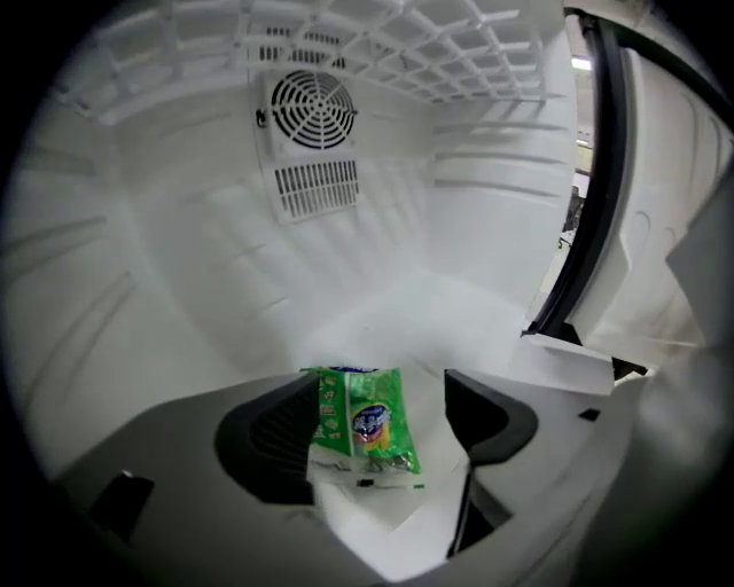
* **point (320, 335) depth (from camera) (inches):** 7.8
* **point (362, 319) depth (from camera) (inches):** 9.0
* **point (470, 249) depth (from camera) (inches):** 10.2
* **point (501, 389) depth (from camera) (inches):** 2.7
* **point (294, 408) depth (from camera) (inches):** 2.9
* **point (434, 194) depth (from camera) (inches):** 9.7
